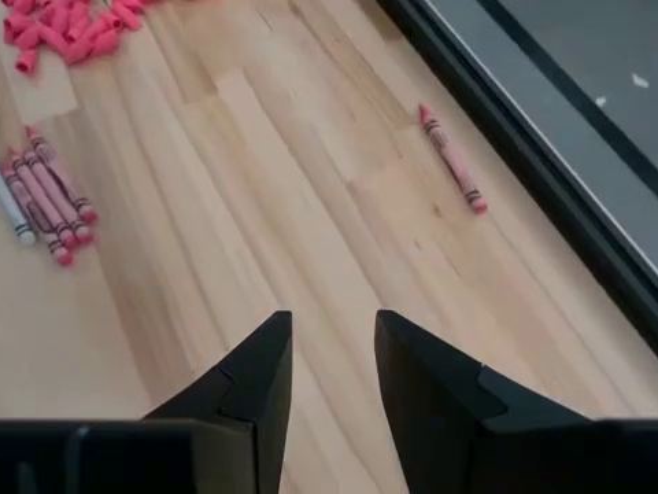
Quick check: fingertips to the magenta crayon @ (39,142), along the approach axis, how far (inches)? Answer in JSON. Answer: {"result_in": 8.5}
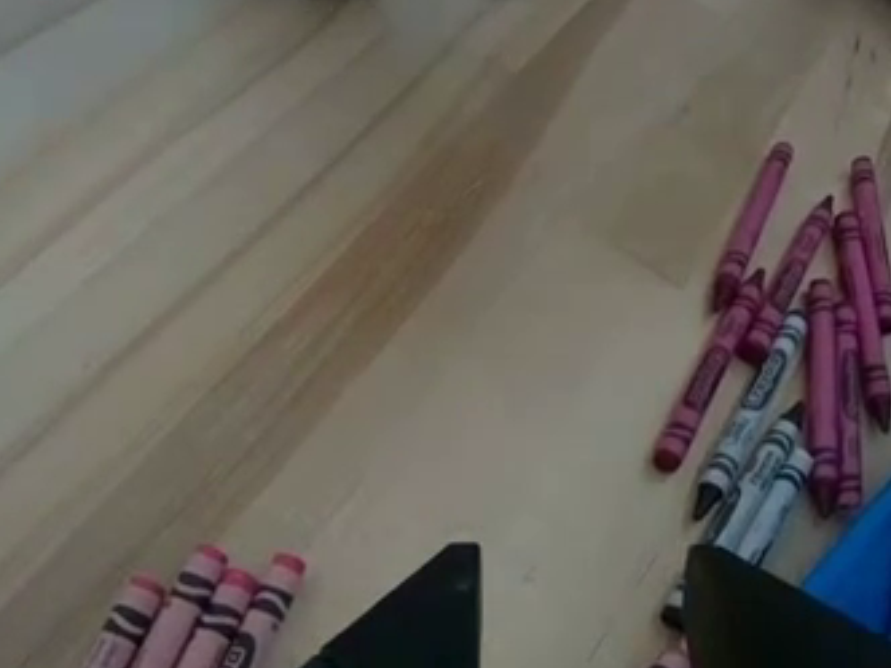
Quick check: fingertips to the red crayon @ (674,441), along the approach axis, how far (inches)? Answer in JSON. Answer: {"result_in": 5.6}
